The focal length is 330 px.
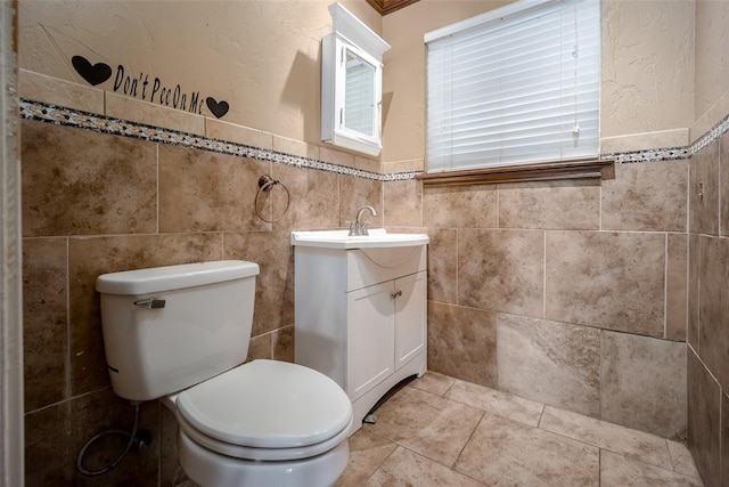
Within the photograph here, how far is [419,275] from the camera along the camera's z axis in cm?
196

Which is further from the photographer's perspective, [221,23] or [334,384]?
[221,23]

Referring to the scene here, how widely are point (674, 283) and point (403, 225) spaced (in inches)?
53.3

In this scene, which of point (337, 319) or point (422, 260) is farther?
point (422, 260)

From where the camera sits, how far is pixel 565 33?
1.68 metres

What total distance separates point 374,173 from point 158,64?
1.31m

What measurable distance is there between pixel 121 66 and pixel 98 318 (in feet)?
2.64

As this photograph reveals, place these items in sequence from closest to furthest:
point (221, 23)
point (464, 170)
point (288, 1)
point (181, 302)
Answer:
point (181, 302), point (221, 23), point (288, 1), point (464, 170)

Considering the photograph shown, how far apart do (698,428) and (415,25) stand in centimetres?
246

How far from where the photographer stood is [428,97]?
2.13 m

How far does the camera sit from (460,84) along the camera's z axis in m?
2.01

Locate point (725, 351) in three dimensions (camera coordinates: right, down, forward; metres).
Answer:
(1.11, 0.33, 1.03)

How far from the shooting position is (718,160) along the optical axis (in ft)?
3.62

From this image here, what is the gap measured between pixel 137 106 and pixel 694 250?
2.15 meters

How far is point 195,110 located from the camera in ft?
4.19

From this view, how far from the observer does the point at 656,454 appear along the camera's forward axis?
4.54ft

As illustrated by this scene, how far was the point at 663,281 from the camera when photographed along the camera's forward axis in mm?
1472

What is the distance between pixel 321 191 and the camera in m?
1.80

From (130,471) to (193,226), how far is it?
2.78ft

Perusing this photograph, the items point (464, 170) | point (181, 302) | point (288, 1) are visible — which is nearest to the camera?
point (181, 302)

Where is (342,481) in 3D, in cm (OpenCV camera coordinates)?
(-8, 89, 125)

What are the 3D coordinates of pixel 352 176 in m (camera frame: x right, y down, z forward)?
(-0.07, -0.40, 2.02)

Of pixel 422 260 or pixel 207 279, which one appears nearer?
pixel 207 279
